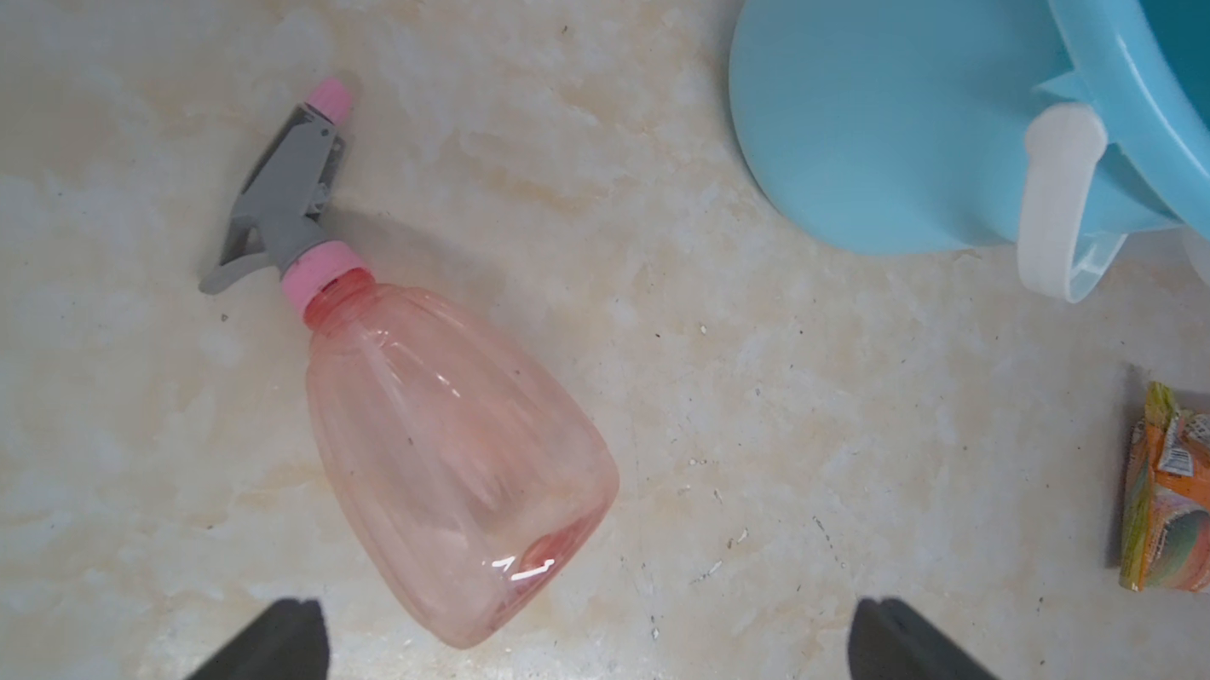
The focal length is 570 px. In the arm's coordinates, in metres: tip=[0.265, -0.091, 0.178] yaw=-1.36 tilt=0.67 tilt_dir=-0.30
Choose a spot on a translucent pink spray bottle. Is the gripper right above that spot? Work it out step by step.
Translucent pink spray bottle: at (451, 458)
Going straight down, the gripper lands at: (466, 491)
Gap right in the picture ≈ -0.004 m
Gap up in the picture ≈ 0.009 m
Picture right, in the arm's axes = (cos(yaw), sin(yaw)) = (cos(-1.36), sin(-1.36)) = (0.209, -0.978)
Picture up, in the arm's axes = (-sin(yaw), cos(yaw)) = (0.978, 0.209)
Move = gap right × picture right + gap up × picture up = -0.004 × (0.209, -0.978) + 0.009 × (0.978, 0.209) = (0.008, 0.006) m
New position = tip + move = (0.265, -0.091) + (0.008, 0.006) = (0.273, -0.085) m
Distance to move = √(0.008² + 0.006²) = 0.010 m
Lined up (within 0.02 m)? 0.010 < 0.02, so yes
